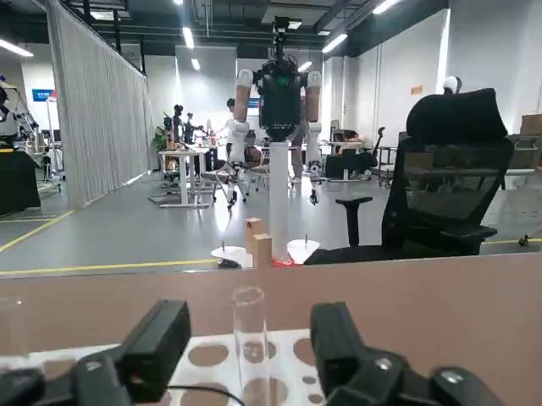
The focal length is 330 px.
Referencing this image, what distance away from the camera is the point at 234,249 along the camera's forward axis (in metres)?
2.43

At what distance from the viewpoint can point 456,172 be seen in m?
1.38

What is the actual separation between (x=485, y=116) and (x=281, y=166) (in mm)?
1110

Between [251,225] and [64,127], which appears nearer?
[251,225]

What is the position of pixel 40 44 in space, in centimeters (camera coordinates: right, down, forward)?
(-442.4, -307.8, 616.0)

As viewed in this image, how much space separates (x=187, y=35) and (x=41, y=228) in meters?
4.67

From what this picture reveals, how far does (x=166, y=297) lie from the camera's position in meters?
0.45

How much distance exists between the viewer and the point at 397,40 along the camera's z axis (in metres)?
6.49

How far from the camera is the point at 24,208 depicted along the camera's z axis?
4.13 metres

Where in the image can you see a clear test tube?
[251,354]

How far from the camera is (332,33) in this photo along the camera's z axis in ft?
22.12

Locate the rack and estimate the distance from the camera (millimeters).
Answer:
(288, 359), 184 millimeters

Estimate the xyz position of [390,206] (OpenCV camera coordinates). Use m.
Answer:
(0.568, 0.002, 1.587)

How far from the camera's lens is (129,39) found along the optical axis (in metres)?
6.53

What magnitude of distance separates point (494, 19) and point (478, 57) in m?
0.52

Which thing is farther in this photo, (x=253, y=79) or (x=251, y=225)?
(x=251, y=225)

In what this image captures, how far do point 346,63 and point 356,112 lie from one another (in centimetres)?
103.1

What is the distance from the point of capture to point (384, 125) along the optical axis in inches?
270.81

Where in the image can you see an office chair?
[449,185]
